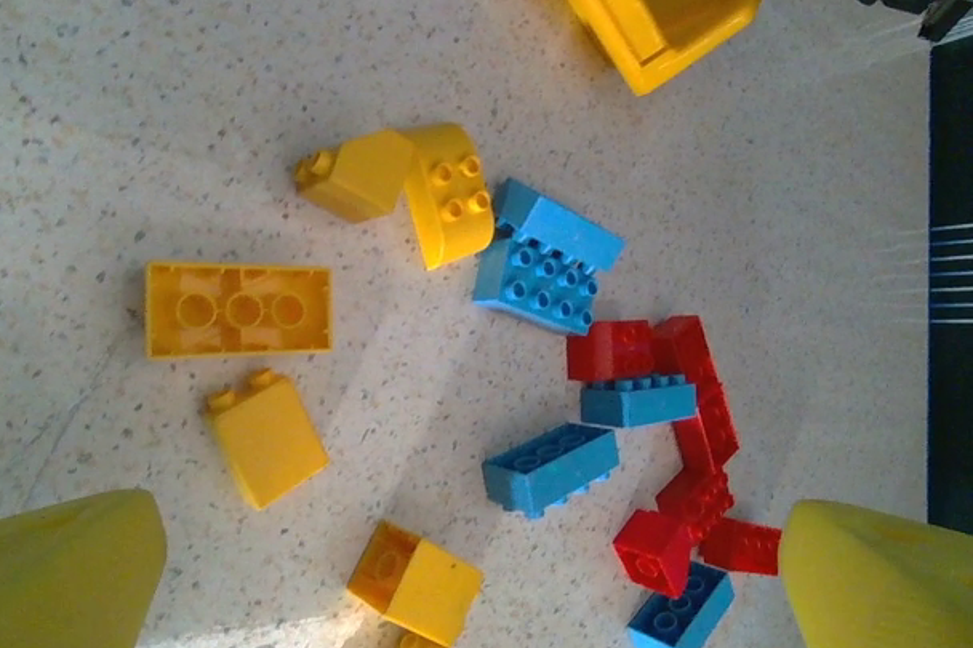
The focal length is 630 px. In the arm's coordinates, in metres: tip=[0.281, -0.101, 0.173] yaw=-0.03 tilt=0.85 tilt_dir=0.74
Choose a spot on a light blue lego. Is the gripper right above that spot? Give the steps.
Light blue lego: at (530, 477)
Spot straight below the gripper: (182, 423)
Error right in the picture: about 0.140 m
Error up in the picture: about -0.030 m
Picture right, in the arm's axes = (cos(yaw), sin(yaw)) = (cos(-0.03), sin(-0.03)) = (1.000, -0.030)
Picture up, in the arm's axes = (-sin(yaw), cos(yaw)) = (0.030, 1.000)
Move = error right * picture right + error up * picture up = 0.140 * (1.000, -0.030) + (-0.030) * (0.030, 1.000) = (0.139, -0.034) m
New position = tip + move = (0.281, -0.101) + (0.139, -0.034) = (0.420, -0.135) m
Length of the move = sqrt(0.139^2 + (-0.034)^2) = 0.143 m
Lined up (within 0.02 m)? 0.143 >= 0.02, so no
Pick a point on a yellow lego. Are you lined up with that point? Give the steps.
Yellow lego: at (271, 444)
Spot straight below the gripper: (182, 423)
Error right in the picture: about 0.027 m
Error up in the picture: about -0.007 m
Picture right, in the arm's axes = (cos(yaw), sin(yaw)) = (cos(-0.03), sin(-0.03)) = (1.000, -0.030)
Picture up, in the arm's axes = (-sin(yaw), cos(yaw)) = (0.030, 1.000)
Move = error right * picture right + error up * picture up = 0.027 * (1.000, -0.030) + (-0.007) * (0.030, 1.000) = (0.027, -0.008) m
New position = tip + move = (0.281, -0.101) + (0.027, -0.008) = (0.308, -0.109) m
Length of the move = sqrt(0.027^2 + (-0.008)^2) = 0.028 m
Lined up (within 0.02 m)? 0.028 >= 0.02, so no
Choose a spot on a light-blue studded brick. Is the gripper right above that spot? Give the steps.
Light-blue studded brick: at (536, 220)
Spot straight below the gripper: (182, 423)
Error right in the picture: about 0.143 m
Error up in the picture: about 0.087 m
Picture right, in the arm's axes = (cos(yaw), sin(yaw)) = (cos(-0.03), sin(-0.03)) = (1.000, -0.030)
Picture up, in the arm's axes = (-sin(yaw), cos(yaw)) = (0.030, 1.000)
Move = error right * picture right + error up * picture up = 0.143 * (1.000, -0.030) + 0.087 * (0.030, 1.000) = (0.146, 0.083) m
New position = tip + move = (0.281, -0.101) + (0.146, 0.083) = (0.427, -0.018) m
Length of the move = sqrt(0.146^2 + 0.083^2) = 0.168 m
Lined up (within 0.02 m)? 0.168 >= 0.02, so no
